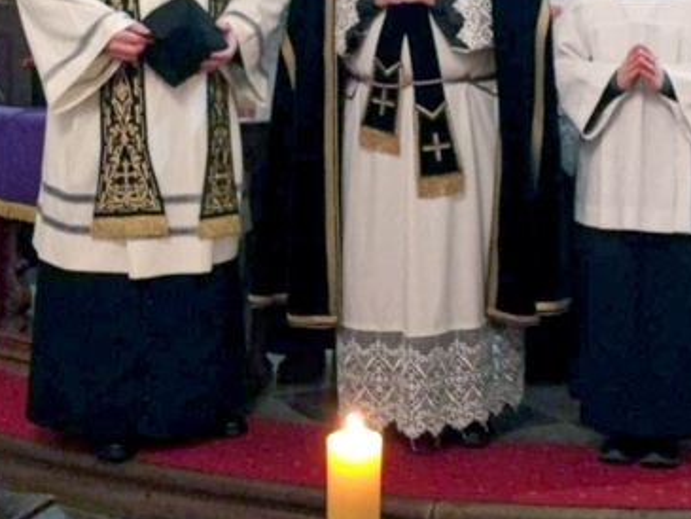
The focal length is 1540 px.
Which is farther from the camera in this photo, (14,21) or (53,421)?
(14,21)

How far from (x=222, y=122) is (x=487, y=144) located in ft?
2.31

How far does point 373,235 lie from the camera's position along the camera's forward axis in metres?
3.96

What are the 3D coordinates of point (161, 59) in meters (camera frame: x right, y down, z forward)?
(-0.46, -0.50, 3.87)

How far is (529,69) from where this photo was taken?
3.86m

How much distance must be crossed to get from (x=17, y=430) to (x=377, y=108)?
1.35 meters

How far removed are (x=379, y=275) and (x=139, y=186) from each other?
2.12 ft

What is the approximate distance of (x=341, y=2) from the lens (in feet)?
12.8

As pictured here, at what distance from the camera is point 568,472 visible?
3.82 m

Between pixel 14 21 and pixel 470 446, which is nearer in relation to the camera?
pixel 470 446

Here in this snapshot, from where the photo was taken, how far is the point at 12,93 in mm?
9186

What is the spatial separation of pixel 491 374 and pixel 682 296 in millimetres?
570

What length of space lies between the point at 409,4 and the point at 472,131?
362 mm

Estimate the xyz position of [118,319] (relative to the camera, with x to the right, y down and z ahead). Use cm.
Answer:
(-58, 15, 400)

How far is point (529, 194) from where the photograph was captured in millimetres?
3906

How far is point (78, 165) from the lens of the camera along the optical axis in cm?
400

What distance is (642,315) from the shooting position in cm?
378

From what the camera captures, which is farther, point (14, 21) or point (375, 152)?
point (14, 21)

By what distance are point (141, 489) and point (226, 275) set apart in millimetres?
587

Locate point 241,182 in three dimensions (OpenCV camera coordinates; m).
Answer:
(-0.28, -0.21, 4.16)

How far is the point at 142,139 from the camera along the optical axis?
3.95 meters
